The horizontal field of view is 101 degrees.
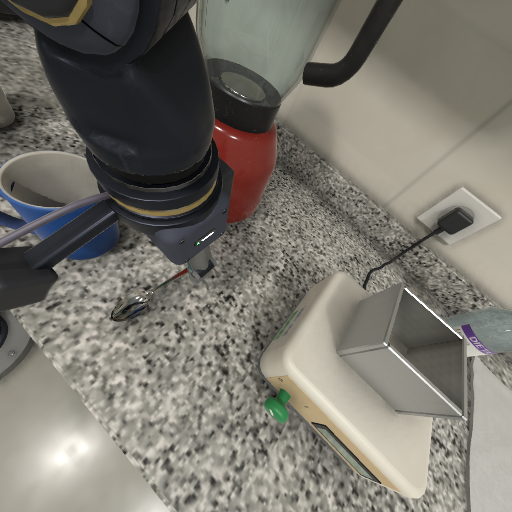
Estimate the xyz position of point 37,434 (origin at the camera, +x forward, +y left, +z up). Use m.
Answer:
(0.729, 0.766, -0.625)

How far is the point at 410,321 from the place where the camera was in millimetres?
230

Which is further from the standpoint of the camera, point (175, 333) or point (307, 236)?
point (307, 236)

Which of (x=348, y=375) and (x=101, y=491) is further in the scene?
(x=101, y=491)

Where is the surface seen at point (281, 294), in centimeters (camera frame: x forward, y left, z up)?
(33.5, -4.1, -6.2)

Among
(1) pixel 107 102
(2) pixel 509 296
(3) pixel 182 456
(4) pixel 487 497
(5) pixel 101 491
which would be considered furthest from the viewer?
(5) pixel 101 491

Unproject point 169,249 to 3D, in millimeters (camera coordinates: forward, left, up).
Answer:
(127, 53, 4)

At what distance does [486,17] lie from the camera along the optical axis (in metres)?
0.271

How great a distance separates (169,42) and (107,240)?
0.811 feet

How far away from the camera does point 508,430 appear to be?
0.354 m

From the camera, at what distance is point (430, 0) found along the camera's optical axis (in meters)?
0.290

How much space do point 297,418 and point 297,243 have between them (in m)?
0.273

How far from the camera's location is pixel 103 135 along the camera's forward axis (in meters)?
0.077

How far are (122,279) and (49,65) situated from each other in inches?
9.64

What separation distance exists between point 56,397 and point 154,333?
0.950 metres

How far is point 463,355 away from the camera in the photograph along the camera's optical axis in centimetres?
19.4

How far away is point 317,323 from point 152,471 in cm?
20.5

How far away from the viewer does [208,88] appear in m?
0.085

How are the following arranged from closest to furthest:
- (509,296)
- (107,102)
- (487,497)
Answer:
(107,102), (487,497), (509,296)

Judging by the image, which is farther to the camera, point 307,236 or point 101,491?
point 101,491

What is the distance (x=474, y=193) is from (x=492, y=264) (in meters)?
0.150

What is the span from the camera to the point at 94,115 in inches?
2.78

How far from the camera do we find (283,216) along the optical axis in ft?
1.426
